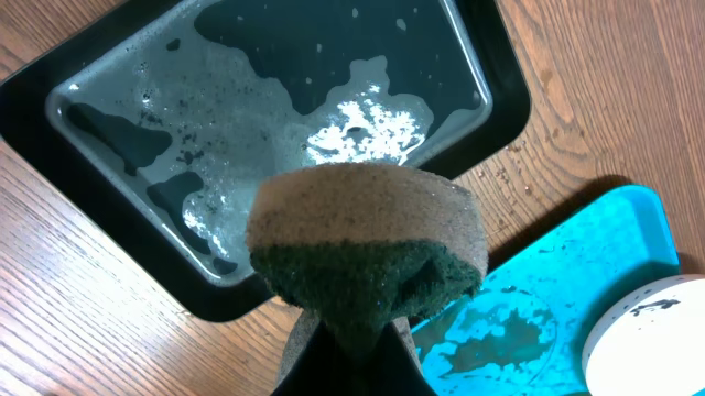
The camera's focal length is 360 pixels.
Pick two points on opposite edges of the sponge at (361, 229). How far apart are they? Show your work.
Real size ≈ 4.1 cm
Edges: (324, 165), (411, 314)
Size in the image = √((411 - 324)² + (314 - 165)²) = 173 px
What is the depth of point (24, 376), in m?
0.276
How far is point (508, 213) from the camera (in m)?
0.313
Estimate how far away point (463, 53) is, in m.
0.251
